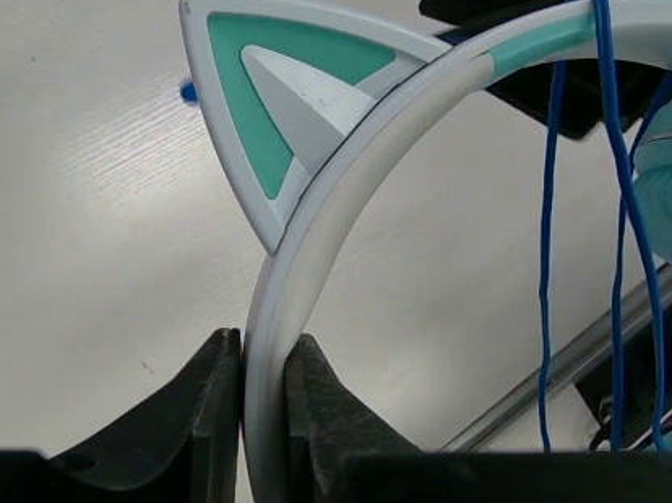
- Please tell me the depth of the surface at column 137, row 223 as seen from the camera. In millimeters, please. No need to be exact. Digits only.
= 467
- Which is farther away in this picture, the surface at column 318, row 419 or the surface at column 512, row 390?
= surface at column 512, row 390
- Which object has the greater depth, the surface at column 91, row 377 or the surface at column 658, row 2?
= surface at column 91, row 377
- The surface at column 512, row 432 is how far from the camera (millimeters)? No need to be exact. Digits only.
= 536
